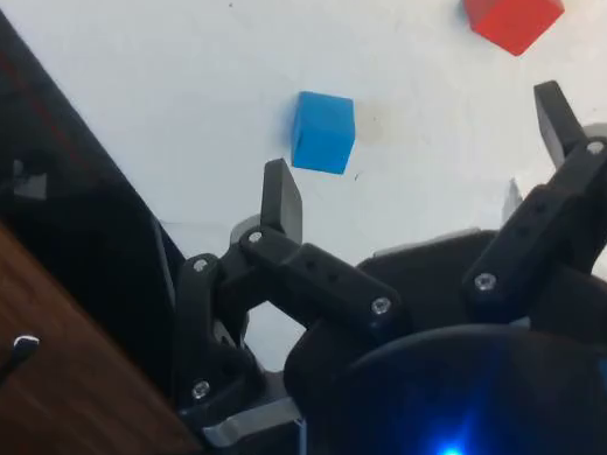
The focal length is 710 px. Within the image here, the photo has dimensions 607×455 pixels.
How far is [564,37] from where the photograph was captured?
597mm

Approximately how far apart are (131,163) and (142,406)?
0.577 m

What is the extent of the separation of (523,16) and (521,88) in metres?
0.123

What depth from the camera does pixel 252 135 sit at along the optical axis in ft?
2.227

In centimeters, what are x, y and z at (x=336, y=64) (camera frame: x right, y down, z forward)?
(2.9, -14.1, 61.7)

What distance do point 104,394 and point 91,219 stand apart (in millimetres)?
624

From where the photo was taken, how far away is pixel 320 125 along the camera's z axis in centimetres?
61.3

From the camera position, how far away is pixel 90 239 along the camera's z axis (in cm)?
171.1

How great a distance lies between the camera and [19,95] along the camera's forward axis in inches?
54.07

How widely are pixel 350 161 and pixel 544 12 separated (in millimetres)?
242

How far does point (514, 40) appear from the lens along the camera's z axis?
537mm

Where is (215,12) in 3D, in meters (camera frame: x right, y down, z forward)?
(-0.072, -0.175, 0.579)

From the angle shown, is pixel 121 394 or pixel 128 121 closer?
pixel 128 121

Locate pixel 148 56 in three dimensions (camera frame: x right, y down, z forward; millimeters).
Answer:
(-133, -147, 613)

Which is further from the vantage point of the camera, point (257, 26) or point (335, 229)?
point (335, 229)

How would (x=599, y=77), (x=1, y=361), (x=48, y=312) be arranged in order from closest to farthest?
(x=599, y=77)
(x=48, y=312)
(x=1, y=361)

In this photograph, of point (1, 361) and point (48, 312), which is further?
point (1, 361)

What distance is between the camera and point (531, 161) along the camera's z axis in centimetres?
70.3

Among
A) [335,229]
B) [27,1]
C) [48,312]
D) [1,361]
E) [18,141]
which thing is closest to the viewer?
[27,1]

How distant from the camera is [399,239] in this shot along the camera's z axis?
79.3cm

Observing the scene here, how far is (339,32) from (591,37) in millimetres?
209

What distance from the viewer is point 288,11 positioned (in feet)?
1.897

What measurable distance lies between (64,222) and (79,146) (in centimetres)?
26.1
